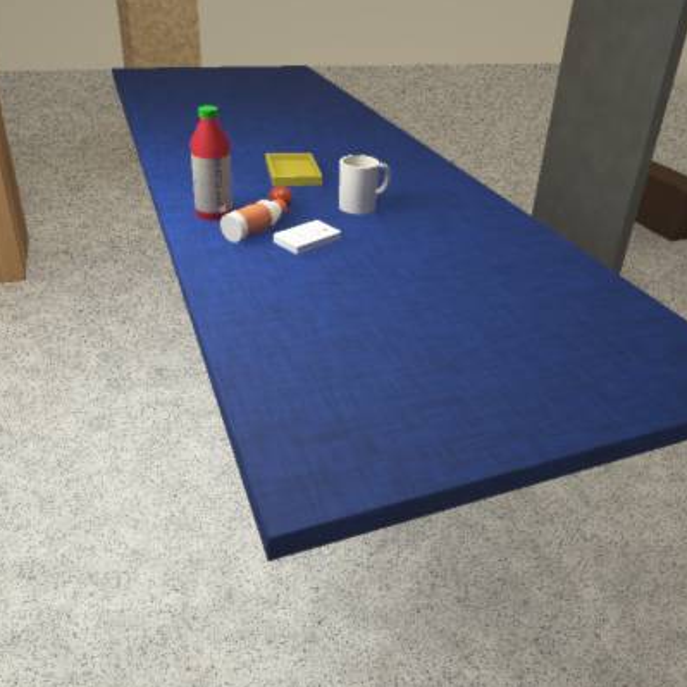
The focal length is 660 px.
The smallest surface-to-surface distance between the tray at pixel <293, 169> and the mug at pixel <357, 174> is 9.5 cm.
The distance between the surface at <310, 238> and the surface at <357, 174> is 17.4 cm.
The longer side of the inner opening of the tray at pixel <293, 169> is 14.1 cm.
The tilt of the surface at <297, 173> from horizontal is 4 degrees.
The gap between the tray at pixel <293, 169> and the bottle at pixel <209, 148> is 14.4 cm.
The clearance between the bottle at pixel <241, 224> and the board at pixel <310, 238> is 3.0 cm.
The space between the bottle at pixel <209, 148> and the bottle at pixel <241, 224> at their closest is 4.8 cm.
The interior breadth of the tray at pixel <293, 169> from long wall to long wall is 8.8 cm.
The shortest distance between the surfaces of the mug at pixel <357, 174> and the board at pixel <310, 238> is 9.1 cm.
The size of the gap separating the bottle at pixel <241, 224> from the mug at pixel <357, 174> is 11.5 cm.
